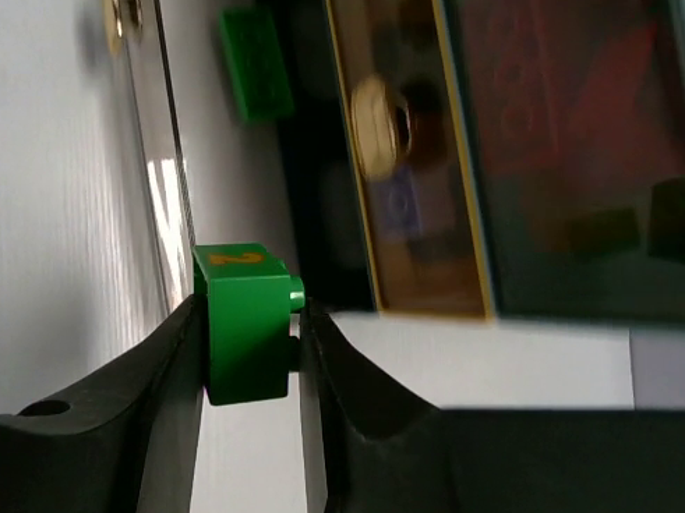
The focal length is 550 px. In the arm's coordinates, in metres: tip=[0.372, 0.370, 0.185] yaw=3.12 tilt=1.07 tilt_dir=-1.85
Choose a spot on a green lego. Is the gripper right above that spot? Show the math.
Green lego: at (247, 286)
Where the gripper would land: (254, 310)
Offset right in the picture ≈ -0.010 m
Offset up in the picture ≈ 0.005 m
Picture right, in the arm's axes = (cos(yaw), sin(yaw)) = (cos(3.12), sin(3.12)) = (-1.000, 0.022)
Picture up, in the arm's axes = (-sin(yaw), cos(yaw)) = (-0.022, -1.000)
Move = offset right × picture right + offset up × picture up = -0.010 × (-1.000, 0.022) + 0.005 × (-0.022, -1.000) = (0.010, -0.005) m
New position = tip + move = (0.372, 0.370) + (0.010, -0.005) = (0.382, 0.365) m
Distance to move = √(0.010² + (-0.005)²) = 0.011 m
Lined up (within 0.02 m)? 0.011 < 0.02, so yes
